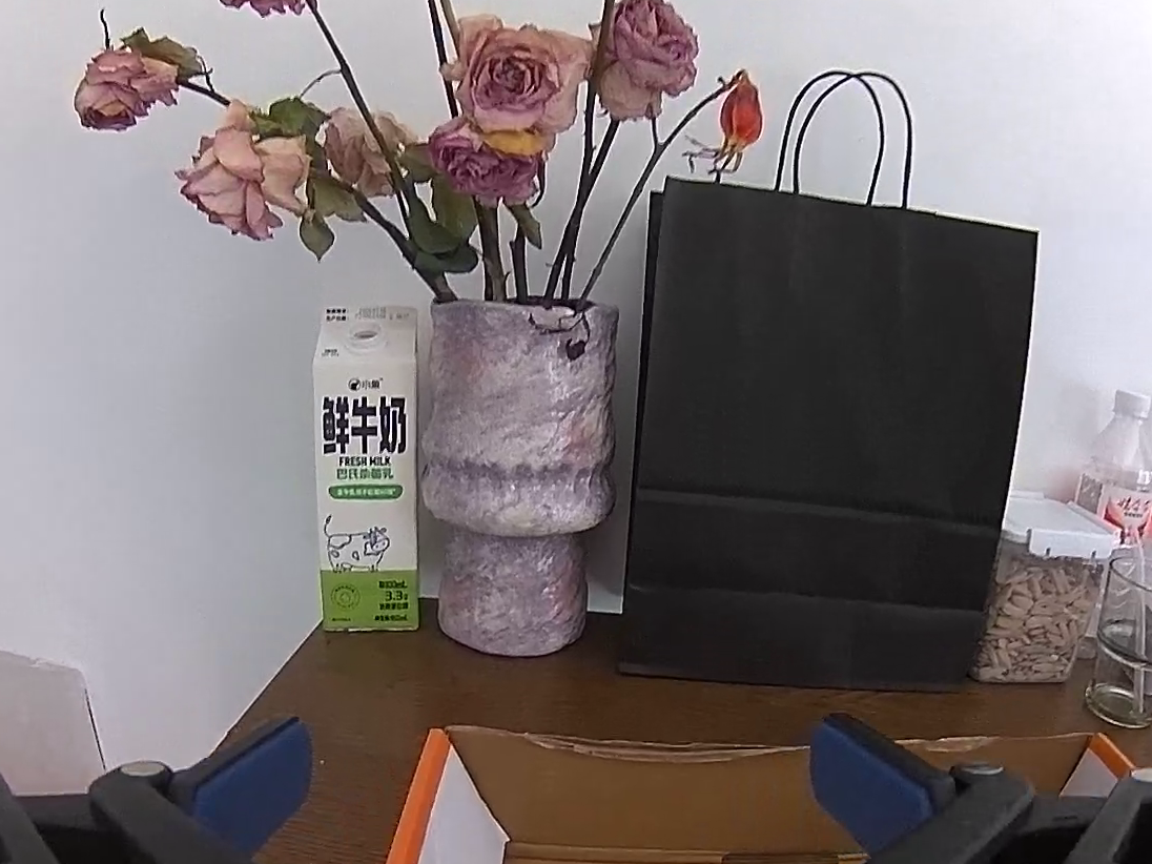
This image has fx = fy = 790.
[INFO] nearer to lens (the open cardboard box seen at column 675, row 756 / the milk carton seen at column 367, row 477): The open cardboard box
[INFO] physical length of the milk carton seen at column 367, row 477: 233 millimetres
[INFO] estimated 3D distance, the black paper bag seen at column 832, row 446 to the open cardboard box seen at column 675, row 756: 246 millimetres
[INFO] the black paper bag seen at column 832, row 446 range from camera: 477 millimetres
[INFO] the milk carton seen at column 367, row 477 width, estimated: 70 millimetres
